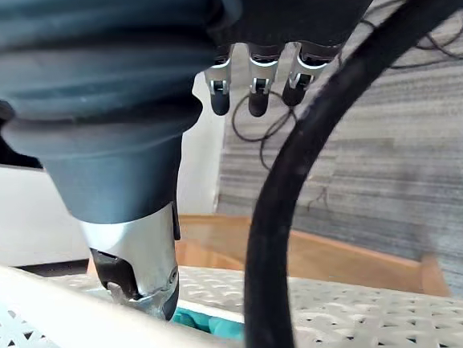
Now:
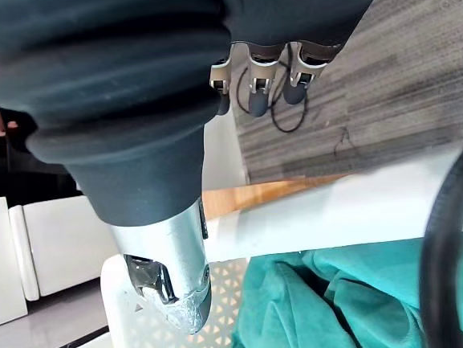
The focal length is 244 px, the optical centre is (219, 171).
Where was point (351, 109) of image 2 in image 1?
[336, 173]
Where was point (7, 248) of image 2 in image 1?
out of view
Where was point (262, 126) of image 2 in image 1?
[248, 155]
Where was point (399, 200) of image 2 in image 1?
out of view
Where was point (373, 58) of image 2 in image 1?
[372, 134]
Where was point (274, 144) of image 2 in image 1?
[254, 176]
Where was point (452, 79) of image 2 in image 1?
[436, 183]
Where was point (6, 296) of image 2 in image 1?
out of view
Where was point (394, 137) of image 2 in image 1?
[366, 215]
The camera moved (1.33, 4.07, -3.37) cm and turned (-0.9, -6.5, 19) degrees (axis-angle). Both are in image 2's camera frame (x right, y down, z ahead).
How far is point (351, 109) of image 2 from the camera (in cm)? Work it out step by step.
Same point in image 1: (336, 173)
Lens distortion: small
Without the rotation = (336, 173) rotated by (0.9, 6.5, -19) degrees = (365, 124)
Parallax in y = 124 − 109 = 15 px
Pixels from centre = 124 − 171 = -47 px
Depth = (focal length × move down − pixels from centre × move ahead) / parallax = (244 × 4.07 − (-47) × (-3.37)) / 15 = (993.08 − 158.39) / 15 = 834.69 / 15 = 55.6 cm
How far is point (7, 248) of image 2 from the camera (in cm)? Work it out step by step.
Same point in image 1: out of view, so can't triangulate
Depth ≈ 39.2 cm
